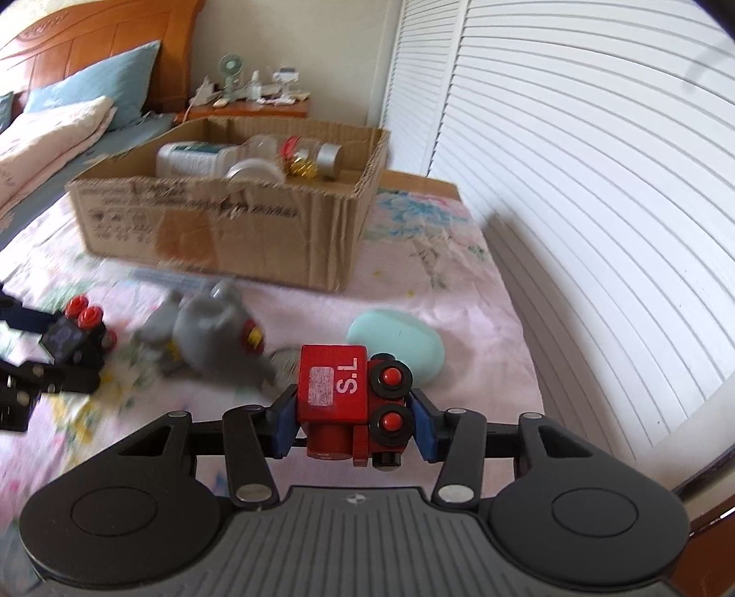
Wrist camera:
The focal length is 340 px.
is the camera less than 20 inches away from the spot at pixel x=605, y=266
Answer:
Yes
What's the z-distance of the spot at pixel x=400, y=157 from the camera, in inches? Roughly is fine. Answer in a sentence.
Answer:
The range from the camera to the spot at pixel x=400, y=157 is 43 inches.
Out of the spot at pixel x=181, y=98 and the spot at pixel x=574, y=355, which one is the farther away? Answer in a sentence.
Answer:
Of the two, the spot at pixel x=181, y=98 and the spot at pixel x=574, y=355, the farther is the spot at pixel x=181, y=98.
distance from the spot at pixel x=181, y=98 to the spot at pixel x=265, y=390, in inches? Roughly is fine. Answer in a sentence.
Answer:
The Euclidean distance from the spot at pixel x=181, y=98 to the spot at pixel x=265, y=390 measures 53 inches.
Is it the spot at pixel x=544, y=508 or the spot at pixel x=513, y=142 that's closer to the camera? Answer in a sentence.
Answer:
Of the spot at pixel x=513, y=142 and the spot at pixel x=544, y=508, the one nearer the lens is the spot at pixel x=544, y=508.
